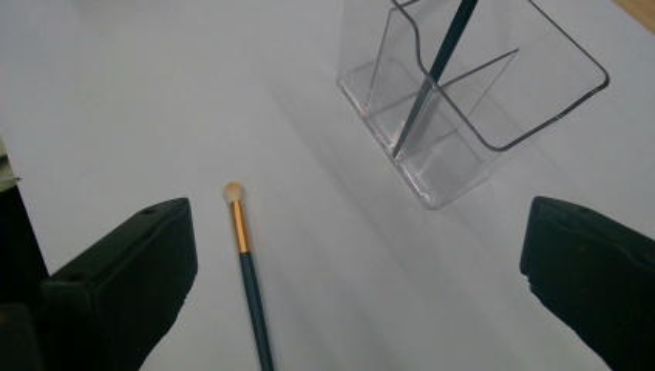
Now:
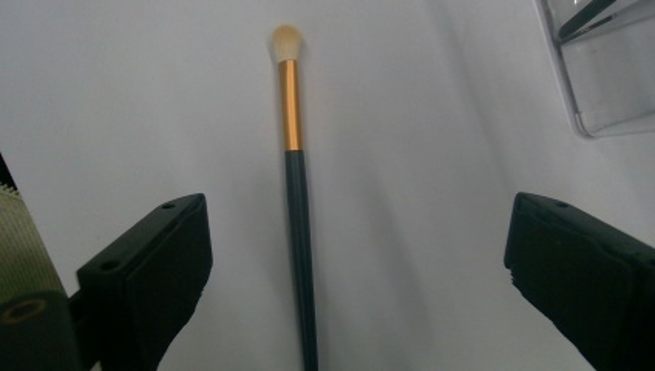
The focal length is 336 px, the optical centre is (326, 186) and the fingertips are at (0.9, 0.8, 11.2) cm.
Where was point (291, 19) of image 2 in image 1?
[235, 178]
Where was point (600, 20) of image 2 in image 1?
[413, 144]
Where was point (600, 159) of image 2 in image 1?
[445, 221]
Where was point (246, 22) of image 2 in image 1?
[208, 184]
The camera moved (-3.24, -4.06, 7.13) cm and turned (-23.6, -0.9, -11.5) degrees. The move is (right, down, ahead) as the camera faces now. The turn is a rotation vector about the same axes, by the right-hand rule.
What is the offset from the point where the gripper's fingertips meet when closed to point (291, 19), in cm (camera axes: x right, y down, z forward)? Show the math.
Match in image 1: (235, 178)
Lens distortion: small
Without the rotation = (235, 178) rotated by (23.6, 0.9, 11.5) degrees = (249, 10)
Disparity in x = 249 - 291 = -42 px
Pixels from centre = 249 - 326 = -77 px
Depth = (focal length × move right - pixels from centre × move ahead) / disparity = (336 × (-3.24) - (-77) × 7.13) / (-42) = (-1088.64 - (-549.01)) / (-42) = -539.63 / (-42) = 12.8 cm
Right of the camera = (x - centre x) × depth / focal length = (291 - 326) × 12.8 / 336 = -1.3 cm
Down from the camera = (y - centre y) × depth / focal length = (19 - 186) × 12.8 / 336 = -6.4 cm
Offset = (right, down, depth) - fingertips = (-1.3, -6.4, 12.8) - (0.9, 0.8, 11.2) = (-2.2, -7.2, 1.6) cm
If I closed now, would that point be between the fingertips? no
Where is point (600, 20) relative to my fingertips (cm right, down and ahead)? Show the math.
Match in image 1: (413, 144)
Lens distortion: small
Without the rotation = (413, 144) rotated by (23.6, 0.9, 11.5) degrees = (454, 10)
Disparity in x = 454 - 600 = -146 px
Pixels from centre = 454 - 326 = 128 px
Depth = (focal length × move right - pixels from centre × move ahead) / disparity = (336 × (-3.24) - 128 × 7.13) / (-146) = (-1088.64 - 912.64) / (-146) = -2001.28 / (-146) = 13.7 cm
Right of the camera = (x - centre x) × depth / focal length = (600 - 326) × 13.7 / 336 = 11.2 cm
Down from the camera = (y - centre y) × depth / focal length = (20 - 186) × 13.7 / 336 = -6.8 cm
Offset = (right, down, depth) - fingertips = (11.2, -6.8, 13.7) - (0.9, 0.8, 11.2) = (10.3, -7.6, 2.5) cm
If I closed now, would that point be between the fingertips? no
